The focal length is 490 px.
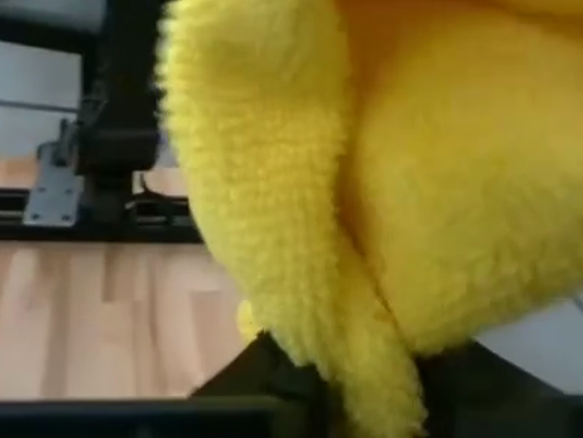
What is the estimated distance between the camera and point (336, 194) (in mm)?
79

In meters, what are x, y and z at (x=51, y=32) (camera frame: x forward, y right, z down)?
(0.694, -0.342, -0.267)

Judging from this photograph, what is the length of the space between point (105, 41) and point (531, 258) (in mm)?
438

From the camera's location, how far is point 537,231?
0.223 feet

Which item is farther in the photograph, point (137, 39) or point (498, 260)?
point (137, 39)

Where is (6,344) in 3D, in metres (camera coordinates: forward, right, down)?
(0.422, -0.246, 0.108)

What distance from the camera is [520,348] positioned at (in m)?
1.869

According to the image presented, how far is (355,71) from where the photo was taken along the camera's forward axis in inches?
3.20

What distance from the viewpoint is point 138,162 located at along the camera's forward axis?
1.650 ft

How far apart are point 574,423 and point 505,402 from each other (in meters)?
0.023

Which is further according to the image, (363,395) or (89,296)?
(89,296)

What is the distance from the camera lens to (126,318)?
0.477 m

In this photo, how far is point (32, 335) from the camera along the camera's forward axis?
0.436 metres

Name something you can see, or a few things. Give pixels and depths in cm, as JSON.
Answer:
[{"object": "yellow towel", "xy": [378, 375], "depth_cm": 7.0}]

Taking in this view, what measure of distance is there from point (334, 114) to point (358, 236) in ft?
0.067

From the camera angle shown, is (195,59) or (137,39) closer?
(195,59)

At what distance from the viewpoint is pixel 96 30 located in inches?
27.74

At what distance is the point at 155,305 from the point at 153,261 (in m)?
0.069
